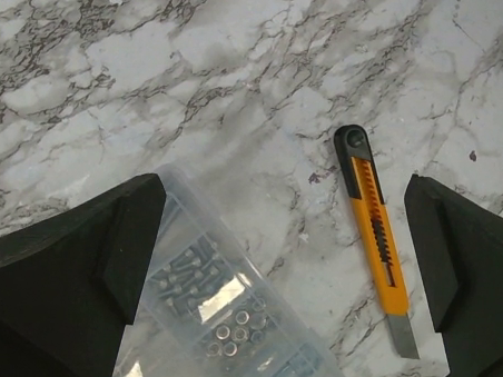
- Would cropping away the right half of this picture keep the metal blade in view?
(1) no
(2) yes
- (1) no
- If a grasp were aimed at the exact centre of this view, on which side of the gripper would the metal blade be, right or left?
(1) right
(2) left
- (1) right
